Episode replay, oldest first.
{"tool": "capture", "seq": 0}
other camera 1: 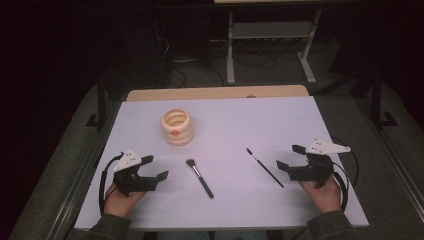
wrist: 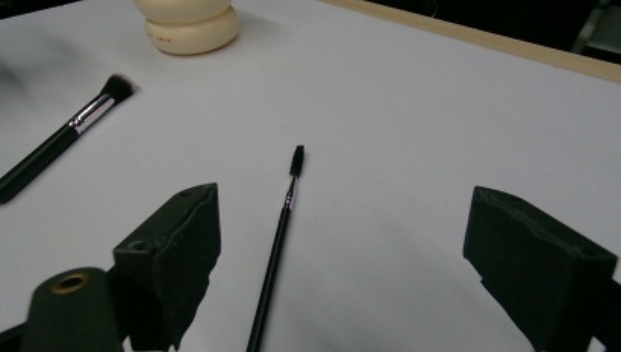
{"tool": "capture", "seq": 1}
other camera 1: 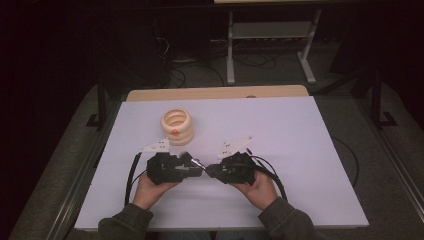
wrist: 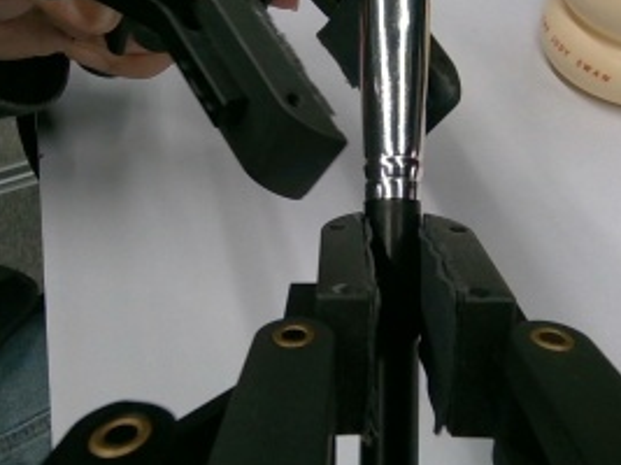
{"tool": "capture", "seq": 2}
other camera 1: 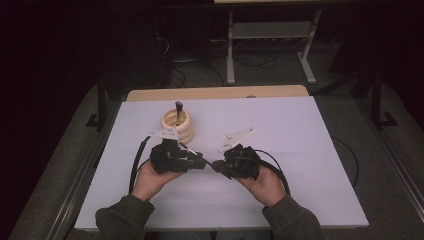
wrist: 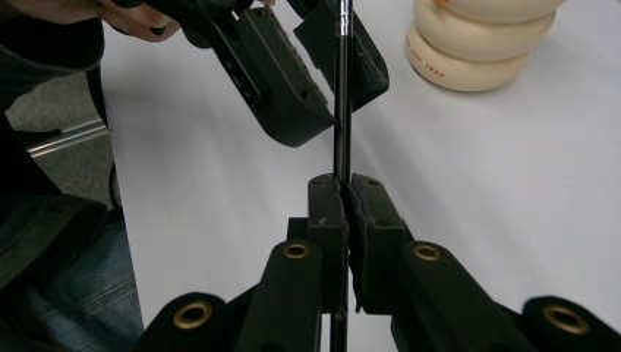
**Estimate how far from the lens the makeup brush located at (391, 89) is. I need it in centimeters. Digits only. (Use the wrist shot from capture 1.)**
8.9

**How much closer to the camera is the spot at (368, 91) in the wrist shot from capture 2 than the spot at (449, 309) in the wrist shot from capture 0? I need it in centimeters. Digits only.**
3.4

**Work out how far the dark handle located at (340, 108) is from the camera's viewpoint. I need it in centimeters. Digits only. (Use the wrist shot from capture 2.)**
9.6

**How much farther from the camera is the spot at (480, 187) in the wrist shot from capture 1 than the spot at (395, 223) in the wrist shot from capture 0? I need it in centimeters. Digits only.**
3.6

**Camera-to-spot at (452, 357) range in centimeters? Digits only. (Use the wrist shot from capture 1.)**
6.9

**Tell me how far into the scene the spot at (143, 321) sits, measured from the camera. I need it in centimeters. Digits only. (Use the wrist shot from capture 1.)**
21.6

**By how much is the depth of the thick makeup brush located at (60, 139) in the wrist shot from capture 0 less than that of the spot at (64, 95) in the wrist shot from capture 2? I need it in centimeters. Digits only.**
91.3

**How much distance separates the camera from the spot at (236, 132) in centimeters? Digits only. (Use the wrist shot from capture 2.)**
27.0

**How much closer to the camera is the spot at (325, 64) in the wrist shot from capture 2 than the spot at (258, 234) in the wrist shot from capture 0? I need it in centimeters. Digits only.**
5.9

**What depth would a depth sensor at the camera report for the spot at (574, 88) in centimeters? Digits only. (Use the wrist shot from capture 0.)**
27.9

